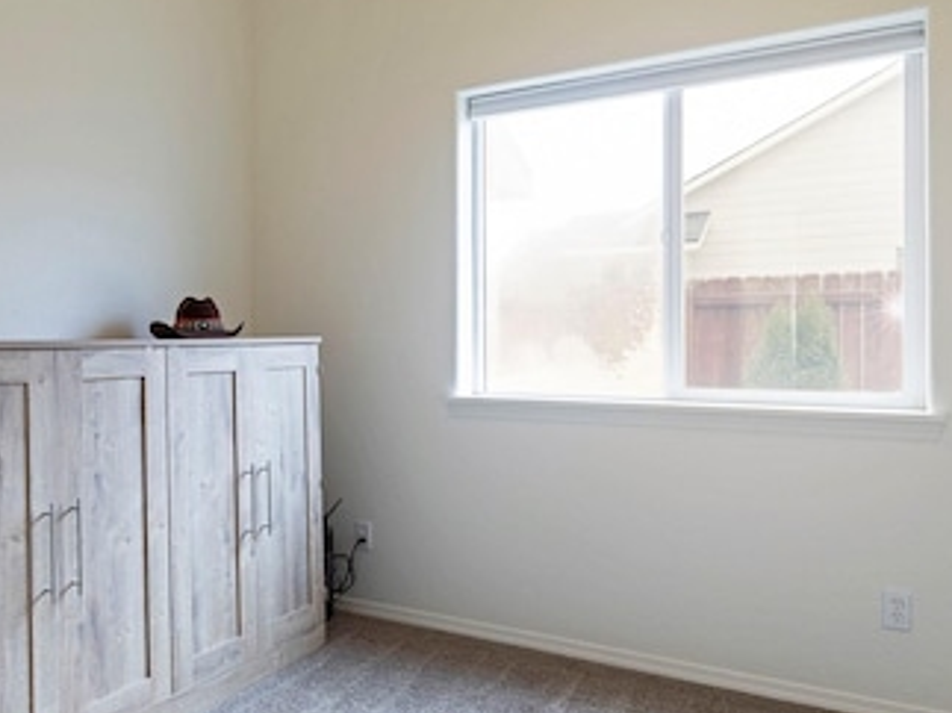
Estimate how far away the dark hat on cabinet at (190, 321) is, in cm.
287.8
